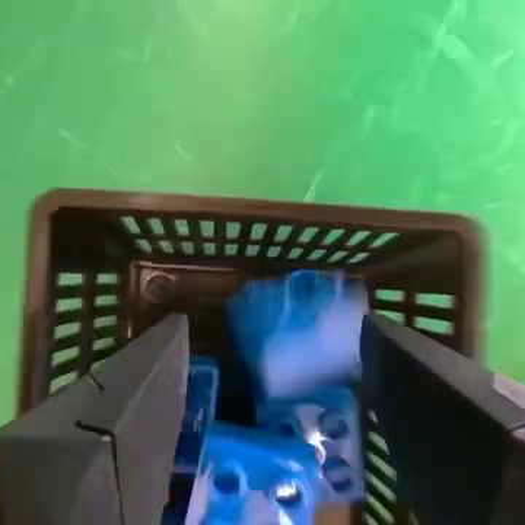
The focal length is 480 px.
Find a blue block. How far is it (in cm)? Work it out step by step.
Pixel: (255, 487)
Edges: (198, 472), (319, 492)
Apparent size = √((319 − 198)² + (492 − 472)²) = 123 px
Real size ≈ 3.0 cm
Distance from the camera = focal length × real size / apparent size = 480 × 3.0 / 123 = 11.7 cm
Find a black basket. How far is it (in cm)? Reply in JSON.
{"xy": [139, 255], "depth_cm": 15.3}
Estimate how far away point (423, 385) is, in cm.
7.9
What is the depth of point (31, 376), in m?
0.109
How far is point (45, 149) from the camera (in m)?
0.163
